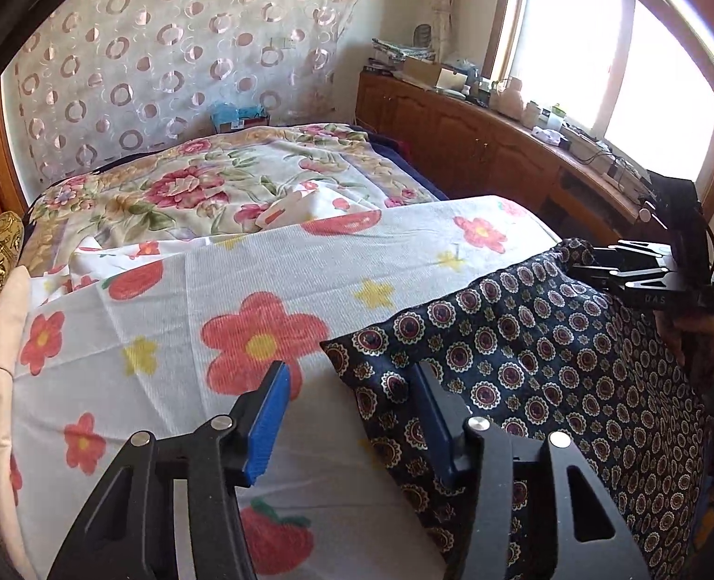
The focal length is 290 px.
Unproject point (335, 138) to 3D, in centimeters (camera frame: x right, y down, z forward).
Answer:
(-8.3, -61.4, 105.4)

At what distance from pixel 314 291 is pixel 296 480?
0.358 feet

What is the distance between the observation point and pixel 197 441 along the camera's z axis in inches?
2.45

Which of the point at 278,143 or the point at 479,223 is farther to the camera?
the point at 278,143

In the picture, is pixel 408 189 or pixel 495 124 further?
pixel 495 124

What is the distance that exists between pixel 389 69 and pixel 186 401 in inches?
77.27

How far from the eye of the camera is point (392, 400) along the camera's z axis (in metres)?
0.11

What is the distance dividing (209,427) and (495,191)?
1.39 m

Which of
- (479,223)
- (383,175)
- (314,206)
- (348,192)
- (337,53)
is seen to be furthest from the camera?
(337,53)

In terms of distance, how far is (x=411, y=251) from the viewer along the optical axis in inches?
8.50

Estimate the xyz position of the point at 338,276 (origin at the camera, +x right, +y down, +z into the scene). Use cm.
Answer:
(-1.2, -0.9, 18.7)

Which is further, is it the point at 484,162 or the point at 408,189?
the point at 484,162

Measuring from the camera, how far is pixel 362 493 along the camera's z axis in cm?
10.1

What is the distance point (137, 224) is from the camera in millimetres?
580

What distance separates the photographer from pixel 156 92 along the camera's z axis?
103.7 cm

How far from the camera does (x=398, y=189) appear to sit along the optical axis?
848 mm

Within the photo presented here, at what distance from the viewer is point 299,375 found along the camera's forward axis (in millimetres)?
136

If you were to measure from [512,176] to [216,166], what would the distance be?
116.9 centimetres

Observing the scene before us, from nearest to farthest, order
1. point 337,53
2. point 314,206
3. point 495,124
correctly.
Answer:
point 314,206 < point 495,124 < point 337,53

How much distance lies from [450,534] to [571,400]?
0.318 feet

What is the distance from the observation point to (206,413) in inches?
4.53

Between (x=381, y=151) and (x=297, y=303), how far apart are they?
104.2 centimetres

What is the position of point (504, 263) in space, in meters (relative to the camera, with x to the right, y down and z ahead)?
(0.128, -0.024, 0.227)
